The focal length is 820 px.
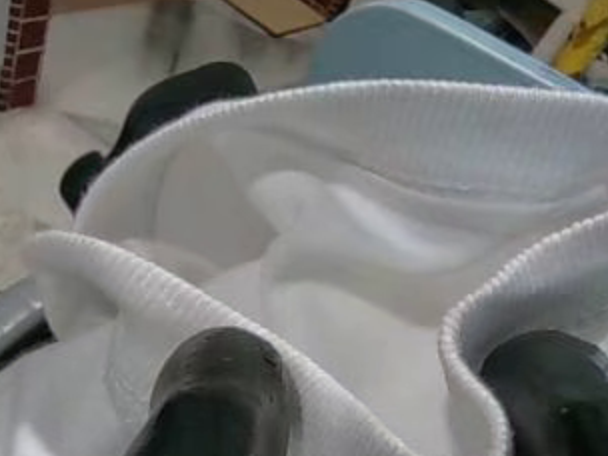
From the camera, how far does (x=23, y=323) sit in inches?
8.67

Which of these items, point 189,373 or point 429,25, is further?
point 429,25

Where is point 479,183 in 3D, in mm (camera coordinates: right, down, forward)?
(26, -6, 119)

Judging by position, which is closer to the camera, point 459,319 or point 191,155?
point 459,319

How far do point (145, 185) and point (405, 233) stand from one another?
0.162 ft

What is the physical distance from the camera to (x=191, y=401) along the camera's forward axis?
0.074 metres

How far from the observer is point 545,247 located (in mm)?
98

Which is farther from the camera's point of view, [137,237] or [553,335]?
[137,237]

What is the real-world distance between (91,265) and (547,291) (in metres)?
0.068

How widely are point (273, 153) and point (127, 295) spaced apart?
0.035 metres

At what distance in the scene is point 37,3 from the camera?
117.0cm

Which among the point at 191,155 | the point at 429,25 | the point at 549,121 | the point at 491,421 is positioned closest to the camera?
the point at 491,421

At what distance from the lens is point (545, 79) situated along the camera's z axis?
1.173ft

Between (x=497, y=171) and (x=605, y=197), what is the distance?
1.5 centimetres

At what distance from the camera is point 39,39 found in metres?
1.207

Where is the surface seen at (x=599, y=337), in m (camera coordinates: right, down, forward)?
(0.040, 0.015, 0.109)

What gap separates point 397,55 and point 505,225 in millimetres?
269

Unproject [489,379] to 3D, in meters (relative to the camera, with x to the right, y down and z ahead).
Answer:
(0.020, 0.017, 0.087)

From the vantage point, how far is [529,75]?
356mm

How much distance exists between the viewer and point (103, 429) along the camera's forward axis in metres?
0.133

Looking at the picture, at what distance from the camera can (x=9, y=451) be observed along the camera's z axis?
0.137 meters

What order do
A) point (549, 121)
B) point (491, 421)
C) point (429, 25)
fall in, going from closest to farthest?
point (491, 421) → point (549, 121) → point (429, 25)

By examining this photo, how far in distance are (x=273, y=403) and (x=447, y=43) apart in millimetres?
312
